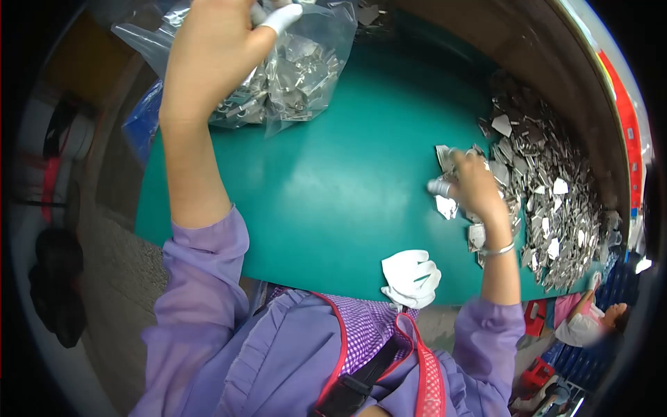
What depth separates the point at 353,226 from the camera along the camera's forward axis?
32.9 cm

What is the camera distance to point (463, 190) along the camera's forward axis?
0.259m

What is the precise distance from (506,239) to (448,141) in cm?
22.3

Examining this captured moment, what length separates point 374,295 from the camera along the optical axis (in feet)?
1.079

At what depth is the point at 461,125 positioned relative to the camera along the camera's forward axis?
0.363m

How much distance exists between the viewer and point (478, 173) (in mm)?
246

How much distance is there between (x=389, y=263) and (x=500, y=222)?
0.596 ft

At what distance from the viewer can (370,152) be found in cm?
33.5

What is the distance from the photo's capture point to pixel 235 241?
0.789 ft

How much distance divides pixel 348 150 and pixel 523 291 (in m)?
0.616

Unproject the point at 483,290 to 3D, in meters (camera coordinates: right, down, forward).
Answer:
(0.234, 0.126, 0.260)

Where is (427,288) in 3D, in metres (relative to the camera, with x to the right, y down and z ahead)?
(0.161, 0.135, 0.327)

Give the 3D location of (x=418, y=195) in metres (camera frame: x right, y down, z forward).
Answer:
(0.144, -0.025, 0.346)

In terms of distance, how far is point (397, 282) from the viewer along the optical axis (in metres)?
0.319

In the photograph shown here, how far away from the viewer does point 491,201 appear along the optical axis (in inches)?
8.73
